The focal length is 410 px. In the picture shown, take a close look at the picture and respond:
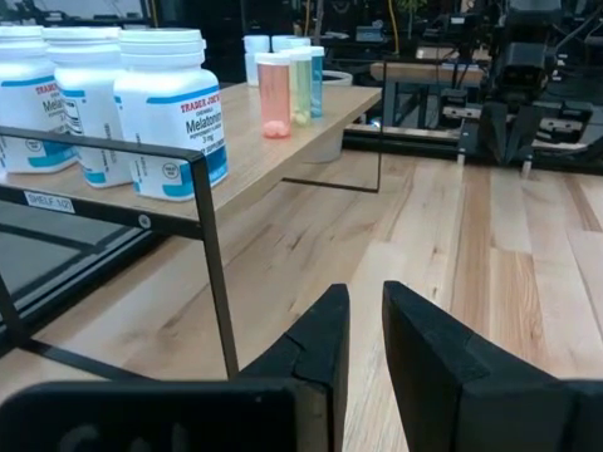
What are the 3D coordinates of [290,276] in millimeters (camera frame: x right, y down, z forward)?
(-10, 51, 412)

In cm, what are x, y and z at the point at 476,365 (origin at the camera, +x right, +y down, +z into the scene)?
(2.7, 2.2, 6.0)

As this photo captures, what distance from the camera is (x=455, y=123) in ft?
1.853

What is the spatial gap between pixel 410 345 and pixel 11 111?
0.869 feet

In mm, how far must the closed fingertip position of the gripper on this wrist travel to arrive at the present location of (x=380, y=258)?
336

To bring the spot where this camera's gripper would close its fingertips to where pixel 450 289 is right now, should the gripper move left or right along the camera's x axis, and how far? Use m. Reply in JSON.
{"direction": "right", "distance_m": 0.127}

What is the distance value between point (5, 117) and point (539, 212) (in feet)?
1.847

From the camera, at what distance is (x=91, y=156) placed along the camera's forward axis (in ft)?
0.745

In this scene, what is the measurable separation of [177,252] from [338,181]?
27.9 cm

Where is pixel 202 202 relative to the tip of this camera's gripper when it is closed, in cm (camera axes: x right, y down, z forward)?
(-6.3, -3.1, 8.8)

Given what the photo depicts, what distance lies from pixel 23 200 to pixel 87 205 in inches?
1.94

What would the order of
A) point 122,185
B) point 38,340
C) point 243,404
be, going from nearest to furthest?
1. point 243,404
2. point 122,185
3. point 38,340

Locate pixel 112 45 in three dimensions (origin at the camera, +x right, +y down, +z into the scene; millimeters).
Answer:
(-108, -104, 240)

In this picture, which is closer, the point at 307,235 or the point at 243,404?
the point at 243,404

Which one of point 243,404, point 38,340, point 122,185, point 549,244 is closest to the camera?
point 243,404

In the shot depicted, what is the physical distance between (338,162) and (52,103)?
51.0 centimetres

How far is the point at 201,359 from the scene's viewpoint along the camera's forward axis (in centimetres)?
31.9

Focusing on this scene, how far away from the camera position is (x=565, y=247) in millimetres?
440

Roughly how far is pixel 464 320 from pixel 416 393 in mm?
298

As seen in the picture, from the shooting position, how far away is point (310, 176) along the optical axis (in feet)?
2.137

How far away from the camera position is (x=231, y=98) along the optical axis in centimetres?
46.1

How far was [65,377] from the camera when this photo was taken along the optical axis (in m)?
0.308

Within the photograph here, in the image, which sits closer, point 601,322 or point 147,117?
point 147,117

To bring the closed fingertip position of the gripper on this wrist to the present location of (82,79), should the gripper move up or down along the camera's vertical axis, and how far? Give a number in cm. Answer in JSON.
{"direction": "up", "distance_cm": 9.7}

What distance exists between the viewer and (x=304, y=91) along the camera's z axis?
0.348m

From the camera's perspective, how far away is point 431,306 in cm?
8.7

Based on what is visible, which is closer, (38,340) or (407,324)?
(407,324)
